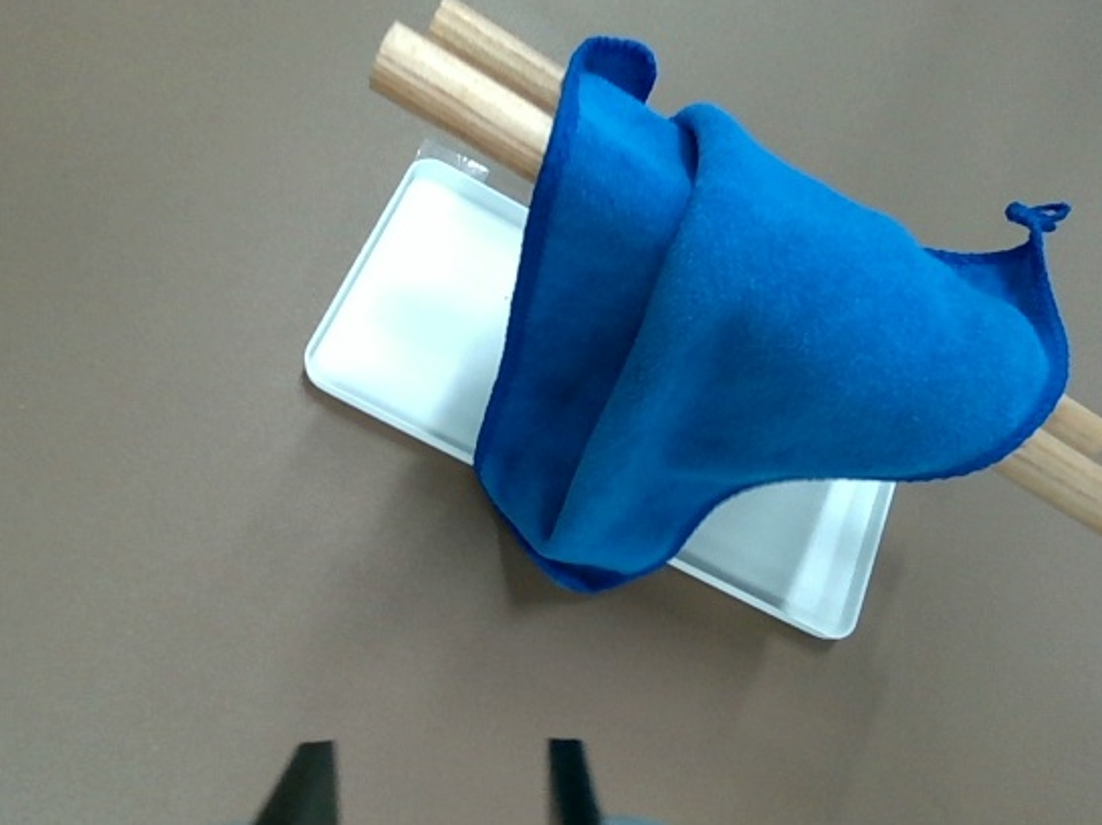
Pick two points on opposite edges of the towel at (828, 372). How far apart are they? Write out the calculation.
True span ≈ 13.2 cm
Endpoints: (516, 292), (1037, 427)
Span in the image = sqrt((1037 - 516)^2 + (427 - 292)^2) = 538 px
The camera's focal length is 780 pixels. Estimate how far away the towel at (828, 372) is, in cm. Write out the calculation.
Distance from the camera = focal length * true span / span in the image = 780 * 13.2 / 538 = 19.1 cm
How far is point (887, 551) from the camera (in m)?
0.332
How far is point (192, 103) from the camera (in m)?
0.300
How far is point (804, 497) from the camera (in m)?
0.324
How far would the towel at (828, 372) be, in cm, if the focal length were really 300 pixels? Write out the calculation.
Distance from the camera = focal length * true span / span in the image = 300 * 13.2 / 538 = 7.4 cm
